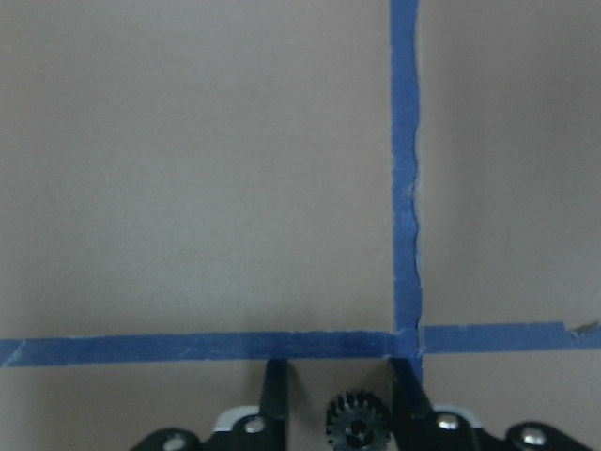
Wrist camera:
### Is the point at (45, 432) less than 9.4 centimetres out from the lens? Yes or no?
No.

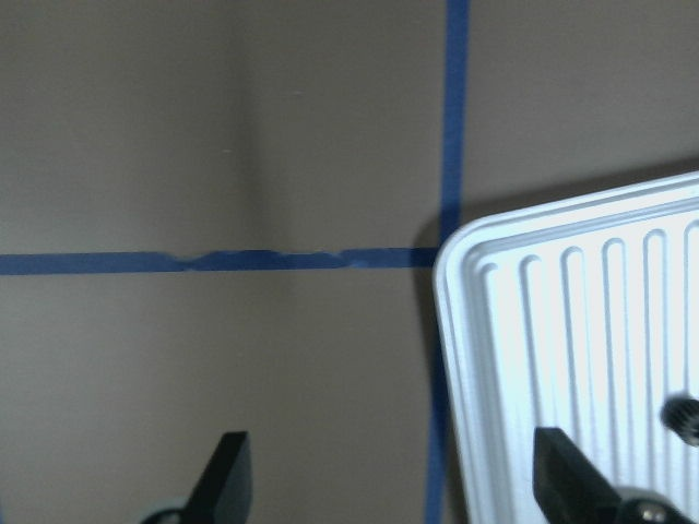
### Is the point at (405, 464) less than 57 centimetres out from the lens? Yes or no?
Yes.

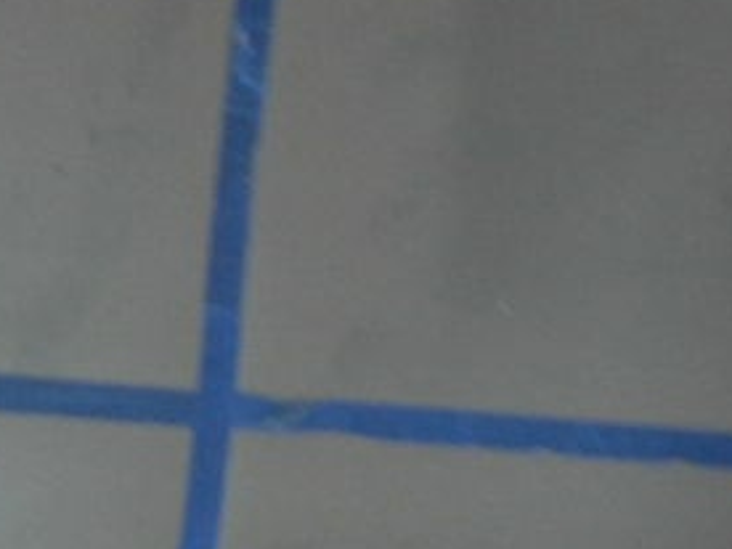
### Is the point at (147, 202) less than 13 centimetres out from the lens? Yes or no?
No.

